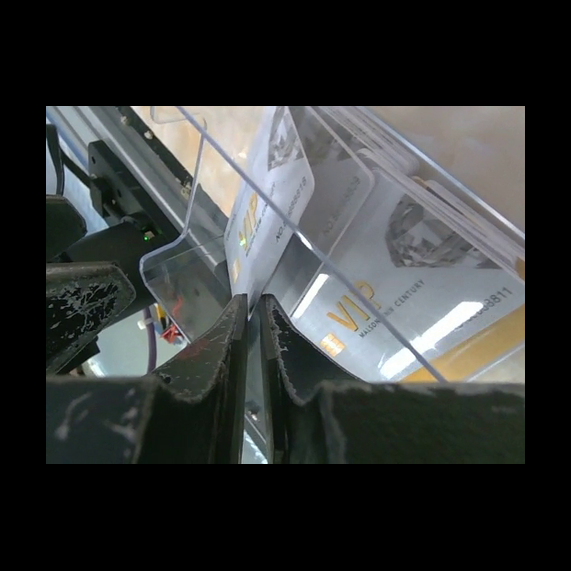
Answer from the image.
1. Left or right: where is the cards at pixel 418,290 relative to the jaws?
right
